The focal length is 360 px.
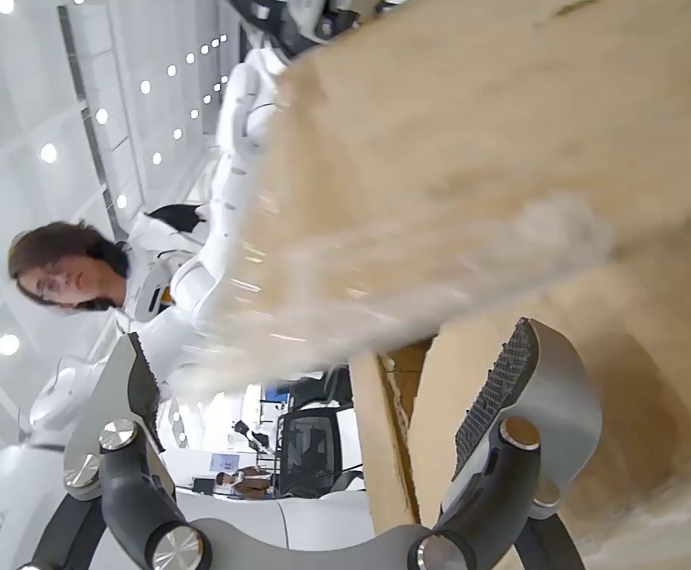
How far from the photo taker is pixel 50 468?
1.200ft

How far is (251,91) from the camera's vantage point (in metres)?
0.401

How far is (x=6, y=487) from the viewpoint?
328mm

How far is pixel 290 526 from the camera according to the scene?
424mm

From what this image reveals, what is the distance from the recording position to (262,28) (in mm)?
334

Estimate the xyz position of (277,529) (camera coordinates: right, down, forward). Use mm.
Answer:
(-90, 309, 418)

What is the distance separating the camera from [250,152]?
44.0 centimetres

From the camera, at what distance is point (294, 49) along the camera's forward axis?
33.5 centimetres

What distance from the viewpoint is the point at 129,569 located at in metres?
0.329

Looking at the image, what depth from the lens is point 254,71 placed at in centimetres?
39.2

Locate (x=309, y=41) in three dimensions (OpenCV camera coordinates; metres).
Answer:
(-0.034, -0.212, 0.318)

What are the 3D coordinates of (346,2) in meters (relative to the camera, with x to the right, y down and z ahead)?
(-0.001, -0.214, 0.277)
